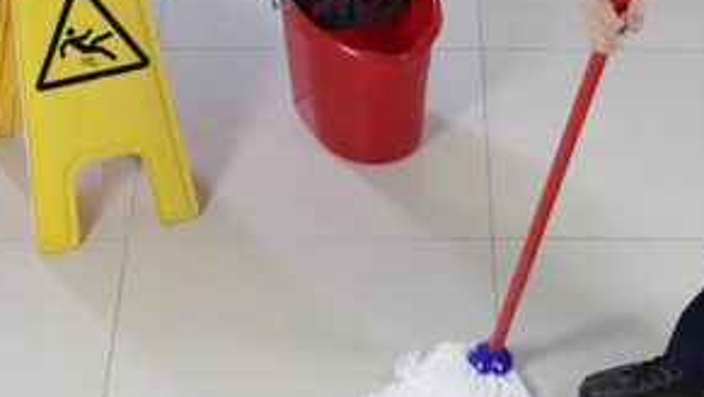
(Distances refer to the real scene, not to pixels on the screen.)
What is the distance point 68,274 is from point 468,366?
545mm

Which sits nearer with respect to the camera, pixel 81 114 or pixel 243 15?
pixel 81 114

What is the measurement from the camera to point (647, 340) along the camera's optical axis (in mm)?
2043

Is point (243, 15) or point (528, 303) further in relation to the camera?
point (243, 15)

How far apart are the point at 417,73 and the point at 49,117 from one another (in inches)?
18.8

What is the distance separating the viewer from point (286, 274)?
213 cm

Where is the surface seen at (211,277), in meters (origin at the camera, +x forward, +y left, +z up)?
(2.13, 0.18, -0.10)

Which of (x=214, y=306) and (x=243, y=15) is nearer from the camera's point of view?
(x=214, y=306)

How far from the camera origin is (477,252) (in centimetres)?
215

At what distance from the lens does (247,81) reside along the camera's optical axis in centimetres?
243

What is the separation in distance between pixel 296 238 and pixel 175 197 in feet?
0.55

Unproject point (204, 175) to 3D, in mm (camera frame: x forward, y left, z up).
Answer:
(2276, 202, 31)

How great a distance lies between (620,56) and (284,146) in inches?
21.0

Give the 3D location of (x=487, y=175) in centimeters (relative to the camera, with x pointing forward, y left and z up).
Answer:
(226, -19, 3)

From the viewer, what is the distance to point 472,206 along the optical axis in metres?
2.22

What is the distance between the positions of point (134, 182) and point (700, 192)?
0.77 meters

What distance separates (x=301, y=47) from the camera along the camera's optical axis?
220 centimetres

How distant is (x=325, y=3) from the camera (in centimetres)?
217

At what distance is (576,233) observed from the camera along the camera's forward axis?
2.18 metres

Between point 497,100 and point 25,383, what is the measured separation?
80cm

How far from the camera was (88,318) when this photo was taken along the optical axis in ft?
6.82
